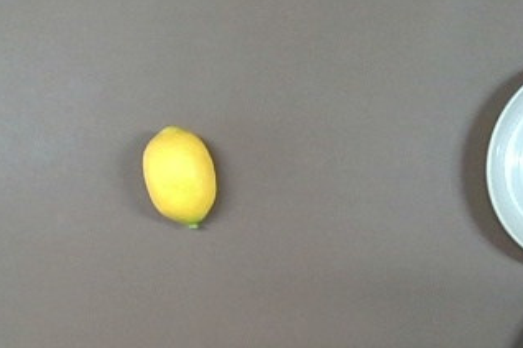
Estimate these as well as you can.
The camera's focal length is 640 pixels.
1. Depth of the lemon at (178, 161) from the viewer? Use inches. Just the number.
21.4
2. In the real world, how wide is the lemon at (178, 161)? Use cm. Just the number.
6.1
